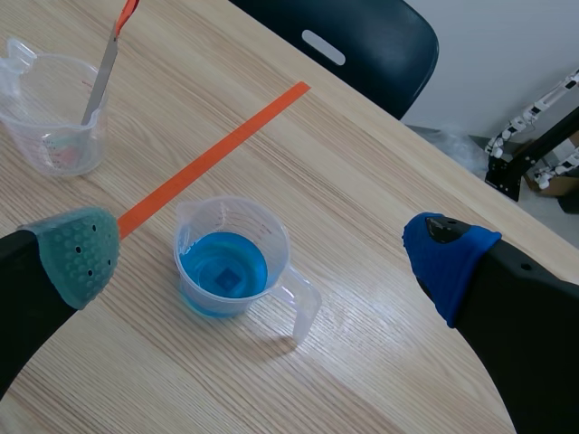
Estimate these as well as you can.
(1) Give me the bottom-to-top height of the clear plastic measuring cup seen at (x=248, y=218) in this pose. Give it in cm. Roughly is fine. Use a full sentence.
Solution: The clear plastic measuring cup seen at (x=248, y=218) stands 8 cm high.
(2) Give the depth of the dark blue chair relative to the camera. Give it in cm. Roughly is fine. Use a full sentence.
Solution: In this image, the depth of the dark blue chair is roughly 65 cm.
